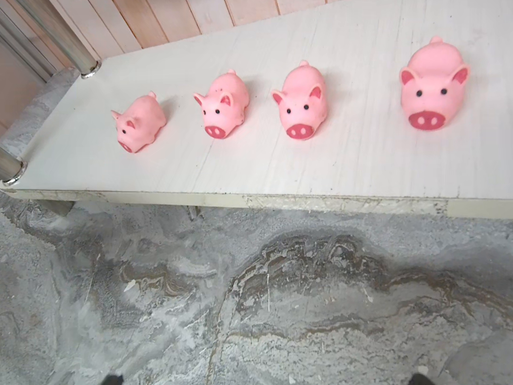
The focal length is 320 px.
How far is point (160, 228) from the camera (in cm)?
32.2
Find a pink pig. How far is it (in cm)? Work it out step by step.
Location: (436, 75)
Edges: (409, 62), (457, 110)
Size in pixels = sqrt((457 - 409)^2 + (110 - 62)^2) = 68 px
True size ≈ 3.7 cm
Distance = focal length * true size / size in pixels = 320 * 3.7 / 68 = 17.4 cm
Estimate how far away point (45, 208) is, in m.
0.421
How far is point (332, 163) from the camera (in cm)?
19.8
